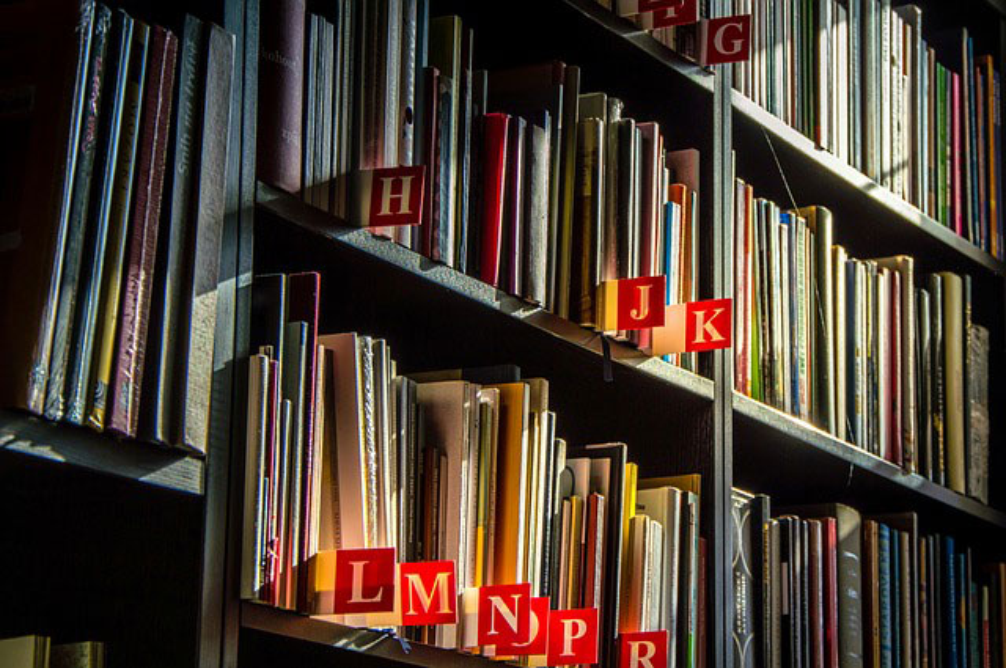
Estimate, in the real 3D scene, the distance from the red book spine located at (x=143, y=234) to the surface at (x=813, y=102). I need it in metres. That's roughly 1.220 m.
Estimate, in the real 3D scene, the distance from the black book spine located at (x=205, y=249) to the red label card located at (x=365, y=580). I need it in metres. That's roughly 0.293 m.
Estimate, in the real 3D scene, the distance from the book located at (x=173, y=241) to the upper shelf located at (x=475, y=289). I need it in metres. That's roughly 0.423 m.
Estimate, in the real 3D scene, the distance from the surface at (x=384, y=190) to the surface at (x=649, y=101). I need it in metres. That's roughly 0.623 m.
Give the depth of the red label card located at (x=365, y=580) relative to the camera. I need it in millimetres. The depth is 2035 mm.
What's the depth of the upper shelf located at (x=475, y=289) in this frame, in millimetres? 2272 mm.
